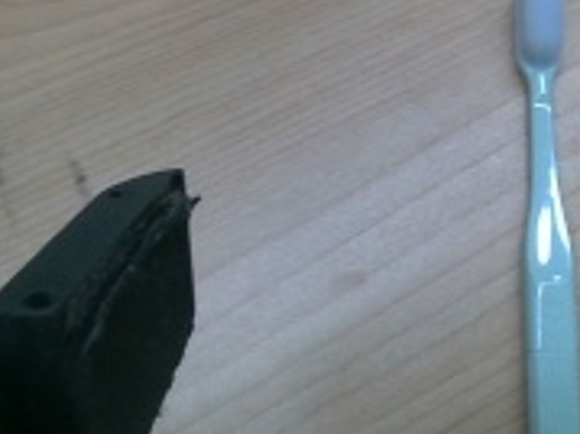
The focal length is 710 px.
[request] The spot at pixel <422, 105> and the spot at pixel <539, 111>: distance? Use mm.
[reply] About 32 mm.
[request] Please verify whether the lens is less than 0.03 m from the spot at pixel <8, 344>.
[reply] nope
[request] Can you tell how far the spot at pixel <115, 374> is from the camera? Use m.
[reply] 0.077 m from the camera.
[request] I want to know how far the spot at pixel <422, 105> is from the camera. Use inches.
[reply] I'd estimate 7.5 in.
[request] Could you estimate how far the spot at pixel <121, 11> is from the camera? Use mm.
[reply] Roughly 212 mm.
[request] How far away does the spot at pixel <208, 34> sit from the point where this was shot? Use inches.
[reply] Its depth is about 8.1 in.
